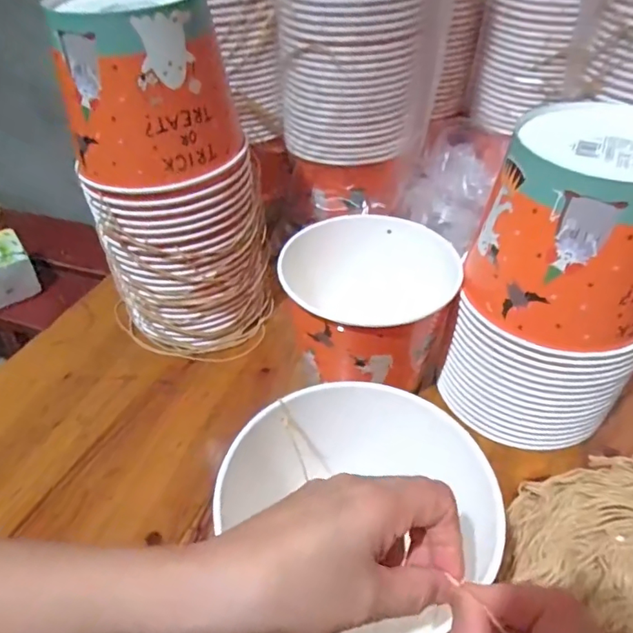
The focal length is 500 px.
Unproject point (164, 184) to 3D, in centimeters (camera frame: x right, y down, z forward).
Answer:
(-13.7, -11.8, 45.3)

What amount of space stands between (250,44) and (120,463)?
48.9 centimetres

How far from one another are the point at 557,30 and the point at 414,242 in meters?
0.321

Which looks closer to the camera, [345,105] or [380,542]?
[380,542]

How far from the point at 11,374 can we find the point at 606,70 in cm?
69.4

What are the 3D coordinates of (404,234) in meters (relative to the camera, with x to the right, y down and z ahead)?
(0.091, -0.085, 0.528)

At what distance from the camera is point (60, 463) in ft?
1.520

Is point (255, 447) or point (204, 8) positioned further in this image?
point (204, 8)

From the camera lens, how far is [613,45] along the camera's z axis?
49.5 centimetres

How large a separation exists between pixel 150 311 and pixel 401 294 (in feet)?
0.903

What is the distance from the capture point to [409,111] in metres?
0.588

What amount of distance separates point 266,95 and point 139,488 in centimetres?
48.5

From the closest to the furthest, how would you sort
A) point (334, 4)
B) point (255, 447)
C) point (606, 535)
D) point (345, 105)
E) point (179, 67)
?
point (255, 447)
point (606, 535)
point (179, 67)
point (334, 4)
point (345, 105)

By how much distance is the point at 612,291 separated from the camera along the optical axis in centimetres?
35.7

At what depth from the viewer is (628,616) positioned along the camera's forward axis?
31.3 cm

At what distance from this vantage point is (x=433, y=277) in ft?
1.758

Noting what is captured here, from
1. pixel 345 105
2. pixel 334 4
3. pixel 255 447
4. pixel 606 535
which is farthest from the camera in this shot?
pixel 345 105

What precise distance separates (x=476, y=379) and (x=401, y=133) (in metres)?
0.308

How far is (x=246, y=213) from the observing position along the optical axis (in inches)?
20.79

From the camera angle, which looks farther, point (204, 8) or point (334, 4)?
point (334, 4)

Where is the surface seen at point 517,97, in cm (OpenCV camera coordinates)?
(25.2, -27.4, 64.7)

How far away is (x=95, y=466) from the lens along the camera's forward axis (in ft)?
1.509

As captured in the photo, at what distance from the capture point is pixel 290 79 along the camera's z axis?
23.03 inches
